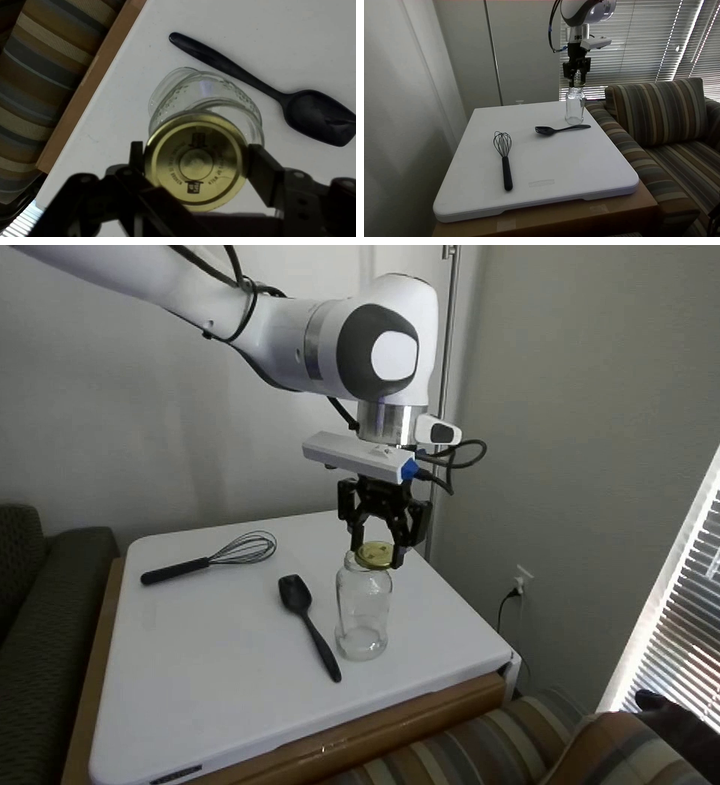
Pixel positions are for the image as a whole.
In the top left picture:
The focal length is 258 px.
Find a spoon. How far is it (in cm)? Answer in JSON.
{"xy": [292, 103], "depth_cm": 31.9}
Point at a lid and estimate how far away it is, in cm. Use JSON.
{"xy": [196, 164], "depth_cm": 15.4}
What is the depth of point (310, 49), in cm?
31.4
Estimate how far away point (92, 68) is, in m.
0.355
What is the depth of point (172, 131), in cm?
15.0
